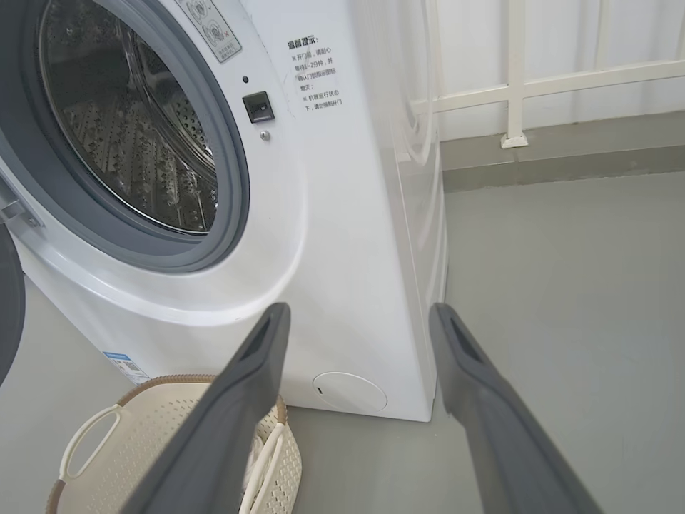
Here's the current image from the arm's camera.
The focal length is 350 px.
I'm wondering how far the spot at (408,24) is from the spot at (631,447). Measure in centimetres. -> Approximately 54.8 centimetres.
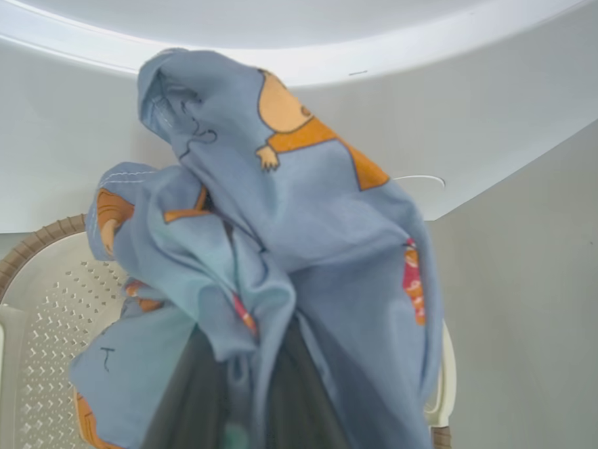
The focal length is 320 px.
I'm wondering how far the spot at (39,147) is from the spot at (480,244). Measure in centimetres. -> Approximately 49.2 centimetres.
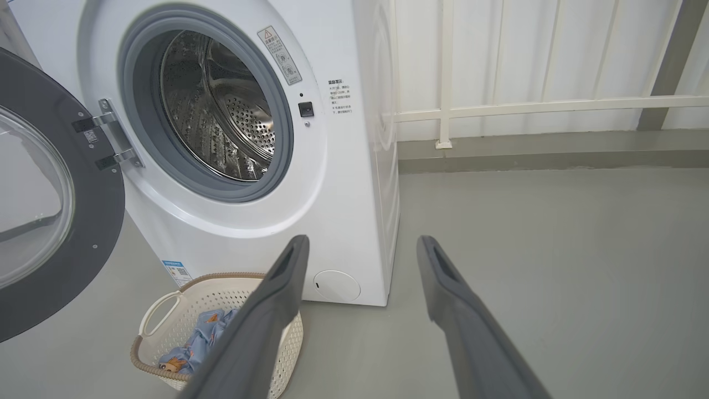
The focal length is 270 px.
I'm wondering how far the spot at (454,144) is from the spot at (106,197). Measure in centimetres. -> Approximately 122.9 centimetres.
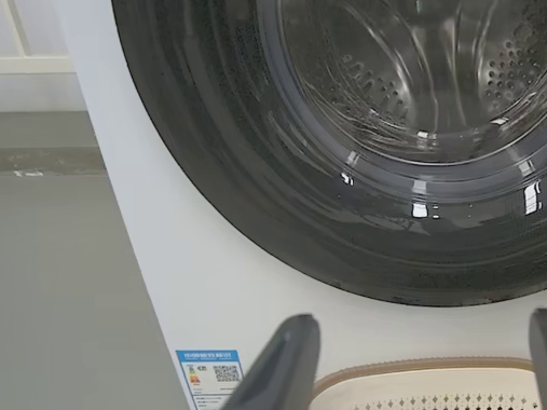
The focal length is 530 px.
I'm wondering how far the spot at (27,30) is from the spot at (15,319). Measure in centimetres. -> Approximately 72.7 centimetres.
